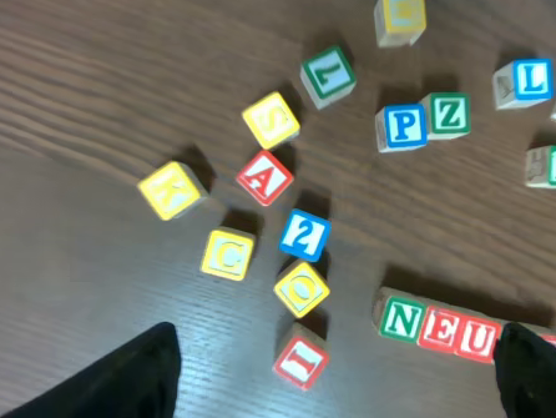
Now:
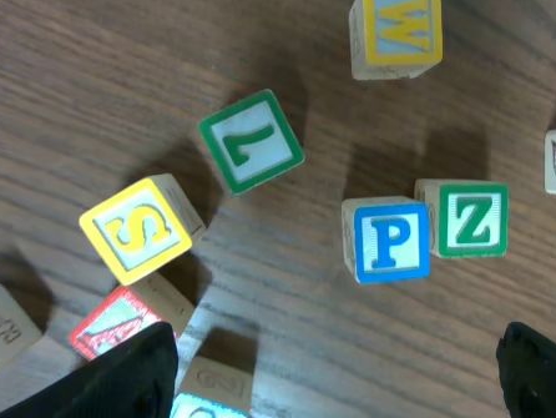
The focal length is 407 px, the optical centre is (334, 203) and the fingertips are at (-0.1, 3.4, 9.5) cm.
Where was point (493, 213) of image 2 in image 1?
[460, 109]
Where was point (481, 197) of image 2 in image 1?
[454, 100]
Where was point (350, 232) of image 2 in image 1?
[382, 124]
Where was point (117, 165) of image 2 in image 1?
[250, 97]
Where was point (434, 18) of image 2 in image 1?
[420, 5]
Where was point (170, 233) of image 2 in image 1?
[288, 121]
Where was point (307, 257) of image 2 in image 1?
[357, 149]
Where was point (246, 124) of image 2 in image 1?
[326, 63]
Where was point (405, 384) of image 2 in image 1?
[420, 230]
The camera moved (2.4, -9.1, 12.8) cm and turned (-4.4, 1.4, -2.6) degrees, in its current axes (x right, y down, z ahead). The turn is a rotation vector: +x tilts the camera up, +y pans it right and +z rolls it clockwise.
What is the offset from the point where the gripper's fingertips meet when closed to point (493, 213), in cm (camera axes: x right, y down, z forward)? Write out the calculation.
Same point in image 1: (460, 109)
Lens distortion: small
With the camera's turn undone = (460, 109) rotated by (4.4, -1.4, 2.6) degrees = (457, 82)
Shift in y = 82 - 213 = -131 px
Pixels from centre = 82 - 203 = -121 px
Depth = (focal length * move down - pixels from centre * move ahead) / shift = (407 * (-9.1) - (-121) * 12.8) / (-131) = (-3703.7 - (-1548.8)) / (-131) = -2154.9 / (-131) = 16.4 cm
Right of the camera = (x - centre x) * depth / focal length = (493 - 334) * 16.4 / 407 = 6.4 cm
Down from the camera = (y - centre y) * depth / focal length = (213 - 203) * 16.4 / 407 = 0.4 cm
From the fingertips = (right, down, depth) - fingertips = (6.4, 0.4, 16.4) - (-0.1, 3.4, 9.5) = (6.5, -3.0, 6.9) cm
Is that point where the fingertips would close? no
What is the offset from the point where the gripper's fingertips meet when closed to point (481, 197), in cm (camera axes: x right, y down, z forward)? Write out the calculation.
Same point in image 1: (454, 100)
Lens distortion: small
With the camera's turn undone = (454, 100) rotated by (4.4, -1.4, 2.6) degrees = (451, 72)
Shift in y = 72 - 197 = -125 px
Pixels from centre = 72 - 203 = -131 px
Depth = (focal length * move down - pixels from centre * move ahead) / shift = (407 * (-9.1) - (-131) * 12.8) / (-125) = (-3703.7 - (-1676.8)) / (-125) = -2026.9 / (-125) = 16.2 cm
Right of the camera = (x - centre x) * depth / focal length = (481 - 334) * 16.2 / 407 = 5.9 cm
Down from the camera = (y - centre y) * depth / focal length = (197 - 203) * 16.2 / 407 = -0.2 cm
From the fingertips = (right, down, depth) - fingertips = (5.9, -0.2, 16.2) - (-0.1, 3.4, 9.5) = (6.0, -3.6, 6.7) cm
Is that point where the fingertips would close? no
